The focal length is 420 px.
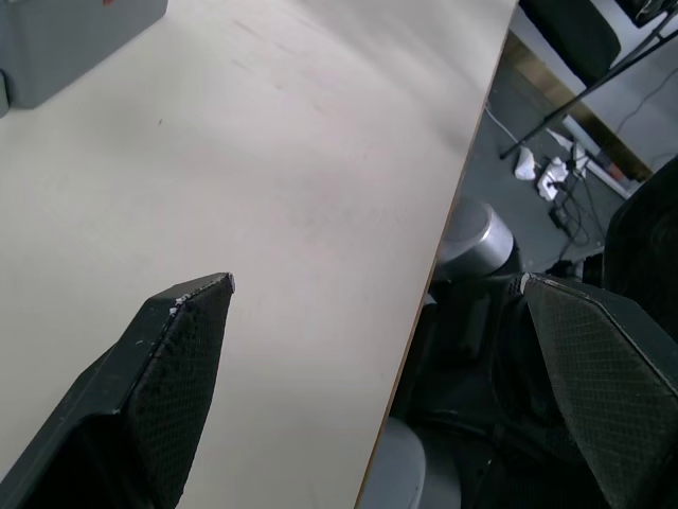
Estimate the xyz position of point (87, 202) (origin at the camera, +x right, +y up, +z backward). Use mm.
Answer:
(-79, 16, -129)

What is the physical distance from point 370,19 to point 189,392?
10.03 inches

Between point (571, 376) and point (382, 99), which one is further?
point (382, 99)

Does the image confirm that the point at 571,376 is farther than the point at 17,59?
No

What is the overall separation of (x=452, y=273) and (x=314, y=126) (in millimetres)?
261

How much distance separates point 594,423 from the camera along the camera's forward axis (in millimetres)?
72

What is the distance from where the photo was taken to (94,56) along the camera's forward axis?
0.146 meters

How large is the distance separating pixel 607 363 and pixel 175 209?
0.422 feet

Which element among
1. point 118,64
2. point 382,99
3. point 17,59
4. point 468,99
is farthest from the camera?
point 468,99

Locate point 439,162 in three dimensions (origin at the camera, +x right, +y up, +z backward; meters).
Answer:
(0.055, 0.050, -0.232)

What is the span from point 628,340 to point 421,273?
0.407ft

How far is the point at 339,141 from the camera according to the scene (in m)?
0.197

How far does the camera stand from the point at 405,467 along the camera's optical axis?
261 mm

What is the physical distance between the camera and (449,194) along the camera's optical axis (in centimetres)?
22.4

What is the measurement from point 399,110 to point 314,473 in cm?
18.6

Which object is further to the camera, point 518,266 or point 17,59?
point 518,266

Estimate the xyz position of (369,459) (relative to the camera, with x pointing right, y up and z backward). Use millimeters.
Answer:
(10, -69, -139)

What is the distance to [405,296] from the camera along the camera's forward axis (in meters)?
0.179

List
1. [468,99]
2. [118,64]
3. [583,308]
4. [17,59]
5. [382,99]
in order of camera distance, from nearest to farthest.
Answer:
[583,308] < [17,59] < [118,64] < [382,99] < [468,99]

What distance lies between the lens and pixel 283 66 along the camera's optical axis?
20.0 cm

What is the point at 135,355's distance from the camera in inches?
2.46

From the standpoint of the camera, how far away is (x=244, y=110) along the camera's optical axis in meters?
0.176

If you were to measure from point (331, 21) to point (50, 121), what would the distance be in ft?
0.529
